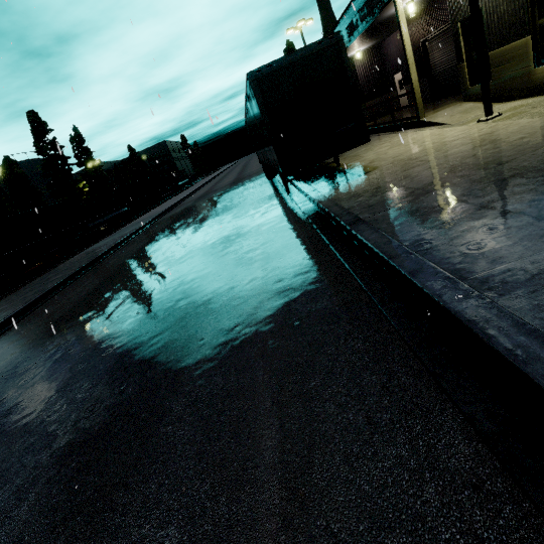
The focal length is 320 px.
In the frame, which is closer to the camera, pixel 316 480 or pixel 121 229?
pixel 316 480

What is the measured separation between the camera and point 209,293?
20.9 feet

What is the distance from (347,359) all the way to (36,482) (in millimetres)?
3463

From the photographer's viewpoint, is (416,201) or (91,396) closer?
(91,396)

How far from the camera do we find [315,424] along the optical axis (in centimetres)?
265

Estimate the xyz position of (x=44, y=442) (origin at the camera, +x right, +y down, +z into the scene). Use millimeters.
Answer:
(-2794, 2099, 3894)

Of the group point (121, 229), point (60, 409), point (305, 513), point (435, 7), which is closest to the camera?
point (305, 513)

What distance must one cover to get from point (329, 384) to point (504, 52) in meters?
14.7

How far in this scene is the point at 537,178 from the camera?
4632 millimetres

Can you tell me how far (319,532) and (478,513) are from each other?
88cm

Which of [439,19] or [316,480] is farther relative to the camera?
[439,19]

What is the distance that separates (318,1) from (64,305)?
3391 inches

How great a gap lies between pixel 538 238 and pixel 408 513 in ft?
9.73

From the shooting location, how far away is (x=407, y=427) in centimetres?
233

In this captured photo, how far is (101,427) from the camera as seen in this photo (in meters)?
3.73

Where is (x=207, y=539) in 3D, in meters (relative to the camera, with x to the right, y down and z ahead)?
(-0.44, 1.79, 2.15)

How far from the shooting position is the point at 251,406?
3115mm

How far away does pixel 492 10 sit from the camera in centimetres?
1159

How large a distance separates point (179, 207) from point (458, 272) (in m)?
31.2

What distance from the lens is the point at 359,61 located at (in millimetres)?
24919

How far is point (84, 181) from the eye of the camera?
52.3 meters

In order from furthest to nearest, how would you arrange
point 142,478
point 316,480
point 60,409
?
point 60,409 → point 142,478 → point 316,480

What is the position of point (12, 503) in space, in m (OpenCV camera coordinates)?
(-2.60, 2.31, 3.16)
